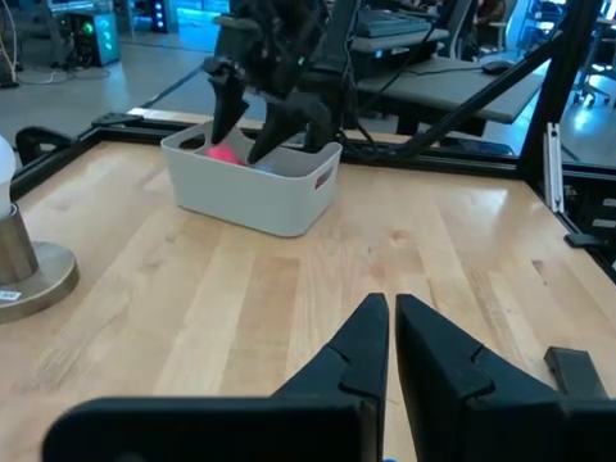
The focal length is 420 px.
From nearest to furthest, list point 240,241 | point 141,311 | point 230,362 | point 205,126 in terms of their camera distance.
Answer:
point 230,362 < point 141,311 < point 240,241 < point 205,126

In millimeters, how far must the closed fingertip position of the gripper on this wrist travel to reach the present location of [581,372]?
314

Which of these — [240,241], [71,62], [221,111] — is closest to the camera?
[240,241]

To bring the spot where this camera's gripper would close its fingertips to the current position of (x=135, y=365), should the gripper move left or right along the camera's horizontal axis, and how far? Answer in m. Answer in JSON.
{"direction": "left", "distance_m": 0.156}

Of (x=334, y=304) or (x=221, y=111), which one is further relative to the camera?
(x=221, y=111)

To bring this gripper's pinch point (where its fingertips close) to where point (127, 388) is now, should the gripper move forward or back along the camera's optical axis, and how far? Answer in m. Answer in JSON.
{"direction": "forward", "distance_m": 0.213}

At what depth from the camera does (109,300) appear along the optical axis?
40.0 cm

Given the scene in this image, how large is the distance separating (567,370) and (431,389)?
333 millimetres

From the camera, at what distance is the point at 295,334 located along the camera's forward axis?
0.37m

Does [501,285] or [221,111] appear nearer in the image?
[501,285]

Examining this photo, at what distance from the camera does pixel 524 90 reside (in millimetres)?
900

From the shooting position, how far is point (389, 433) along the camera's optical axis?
0.29 meters

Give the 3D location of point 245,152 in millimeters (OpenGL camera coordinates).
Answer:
(-87, 113, -607)

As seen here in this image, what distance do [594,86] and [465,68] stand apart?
4.76 meters

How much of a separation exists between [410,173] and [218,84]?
347mm

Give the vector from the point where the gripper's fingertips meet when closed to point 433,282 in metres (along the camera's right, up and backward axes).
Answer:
(0.117, -0.037, -0.339)

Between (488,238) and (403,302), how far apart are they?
0.49 meters

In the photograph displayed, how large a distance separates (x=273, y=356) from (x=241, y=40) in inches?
12.86

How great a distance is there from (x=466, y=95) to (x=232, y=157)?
612 mm

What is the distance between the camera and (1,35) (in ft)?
13.17

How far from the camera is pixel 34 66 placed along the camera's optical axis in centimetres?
426.7

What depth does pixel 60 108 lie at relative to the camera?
3371 mm

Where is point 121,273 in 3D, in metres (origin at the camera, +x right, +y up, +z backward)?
(-0.185, -0.043, -0.433)

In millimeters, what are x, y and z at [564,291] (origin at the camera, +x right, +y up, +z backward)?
(291, -69, -442)

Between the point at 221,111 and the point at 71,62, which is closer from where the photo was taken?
the point at 221,111

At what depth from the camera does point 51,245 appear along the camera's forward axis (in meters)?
0.44

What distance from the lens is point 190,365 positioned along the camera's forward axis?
0.34 meters
